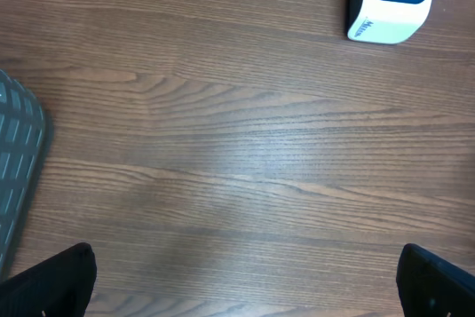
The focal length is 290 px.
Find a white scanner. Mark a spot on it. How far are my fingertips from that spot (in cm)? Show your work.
Where the fingertips would meet: pixel (238, 260), depth ≈ 9.5 cm
White scanner: pixel (387, 19), depth ≈ 36.5 cm
Forward = object depth - fingertip depth = 36.5 - 9.5 = 27.0 cm
Right of the fingertips ≈ 18.7 cm
Down from the fingertips ≈ -21.2 cm
Straight-line distance = sqrt(forward^2 + right^2 + down^2) = sqrt(27.0^2 + 18.7^2 + (-21.2)^2) = 39.1 cm
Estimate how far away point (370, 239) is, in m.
0.393
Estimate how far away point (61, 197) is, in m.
0.360
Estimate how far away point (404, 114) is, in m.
0.414
